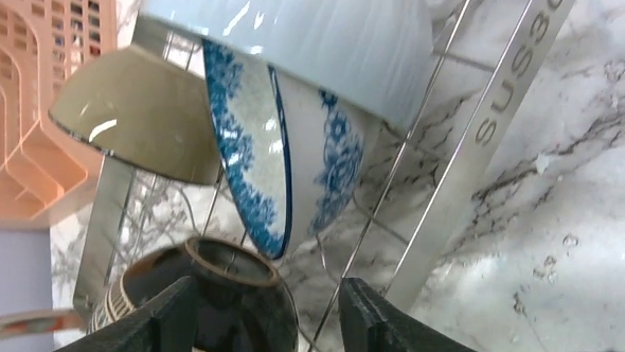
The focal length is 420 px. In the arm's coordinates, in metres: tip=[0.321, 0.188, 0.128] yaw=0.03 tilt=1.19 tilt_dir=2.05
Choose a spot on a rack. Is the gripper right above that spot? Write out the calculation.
Rack: pixel (461, 178)
Where the gripper would land: (424, 281)
Gap right in the image ≈ 0.050 m
Gap up in the image ≈ 0.038 m
Image right, in the arm's axes = (cos(yaw), sin(yaw)) = (cos(0.03), sin(0.03)) = (1.000, 0.030)
Image up, in the arm's axes = (-sin(yaw), cos(yaw)) = (-0.030, 1.000)
Move = gap right × image right + gap up × image up = 0.050 × (1.000, 0.030) + 0.038 × (-0.030, 1.000) = (0.049, 0.040) m
Goal = tip + move = (0.321, 0.188) + (0.049, 0.040) = (0.370, 0.228) m
Length of the move = √(0.049² + 0.040²) = 0.063 m
Lined up (within 0.02 m)? 0.063 ≥ 0.02, so no
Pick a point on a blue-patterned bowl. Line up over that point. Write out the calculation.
Blue-patterned bowl: pixel (291, 141)
Where the gripper would land: (424, 281)
Gap right in the image ≈ 0.025 m (measured in the arm's xy plane; from this camera angle, the point appears left of the landing spot)
Gap up in the image ≈ 0.044 m
Image right, in the arm's axes = (cos(yaw), sin(yaw)) = (cos(0.03), sin(0.03)) = (1.000, 0.030)
Image up, in the arm's axes = (-sin(yaw), cos(yaw)) = (-0.030, 1.000)
Move = gap right × image right + gap up × image up = 0.025 × (1.000, 0.030) + 0.044 × (-0.030, 1.000) = (0.024, 0.045) m
Goal = tip + move = (0.321, 0.188) + (0.024, 0.045) = (0.345, 0.233) m
Length of the move = √(0.024² + 0.045²) = 0.051 m
Lined up before moving (within 0.02 m)? 0.051 ≥ 0.02, so no
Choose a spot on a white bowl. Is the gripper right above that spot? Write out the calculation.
White bowl: pixel (353, 36)
Where the gripper would land: (424, 281)
Gap right in the image ≈ 0.044 m (measured in the arm's xy plane; from this camera angle, the point appears left of the landing spot)
Gap up in the image ≈ 0.073 m
Image right, in the arm's axes = (cos(yaw), sin(yaw)) = (cos(0.03), sin(0.03)) = (1.000, 0.030)
Image up, in the arm's axes = (-sin(yaw), cos(yaw)) = (-0.030, 1.000)
Move = gap right × image right + gap up × image up = 0.044 × (1.000, 0.030) + 0.073 × (-0.030, 1.000) = (0.042, 0.074) m
Goal = tip + move = (0.321, 0.188) + (0.042, 0.074) = (0.363, 0.262) m
Length of the move = √(0.042² + 0.074²) = 0.085 m
Lined up (within 0.02 m)? 0.085 ≥ 0.02, so no
